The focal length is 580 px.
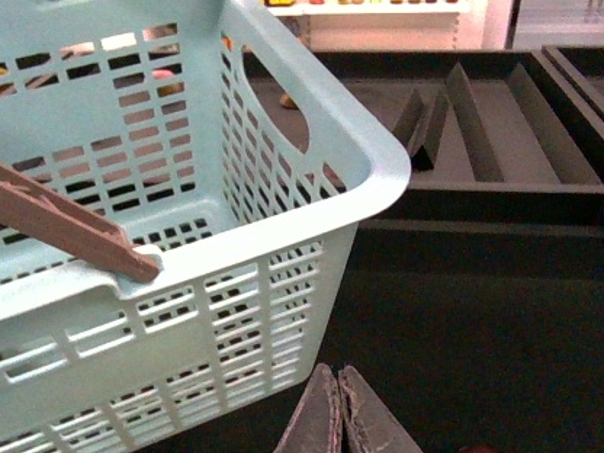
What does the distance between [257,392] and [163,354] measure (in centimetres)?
11.0

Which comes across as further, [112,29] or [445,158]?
[445,158]

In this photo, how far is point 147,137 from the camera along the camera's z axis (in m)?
0.47

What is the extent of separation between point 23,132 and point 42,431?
0.24m

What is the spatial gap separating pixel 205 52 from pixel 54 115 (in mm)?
123

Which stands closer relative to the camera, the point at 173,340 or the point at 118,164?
the point at 173,340

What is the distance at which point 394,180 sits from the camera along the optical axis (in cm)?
24.7

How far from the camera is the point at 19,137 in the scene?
431 millimetres

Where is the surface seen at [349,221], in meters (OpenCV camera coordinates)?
(0.019, -0.002, 0.230)

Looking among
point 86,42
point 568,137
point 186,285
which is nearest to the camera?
point 186,285

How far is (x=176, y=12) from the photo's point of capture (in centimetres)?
42.6

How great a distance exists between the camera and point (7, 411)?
250 millimetres

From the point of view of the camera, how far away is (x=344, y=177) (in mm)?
286

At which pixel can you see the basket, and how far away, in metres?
(260,234), 0.222 metres

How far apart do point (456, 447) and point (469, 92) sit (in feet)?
2.98

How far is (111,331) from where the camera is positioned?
0.24 metres

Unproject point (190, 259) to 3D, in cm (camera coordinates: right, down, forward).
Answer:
(-4.1, 1.2, 21.2)

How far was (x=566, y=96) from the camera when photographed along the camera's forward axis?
3.661 feet
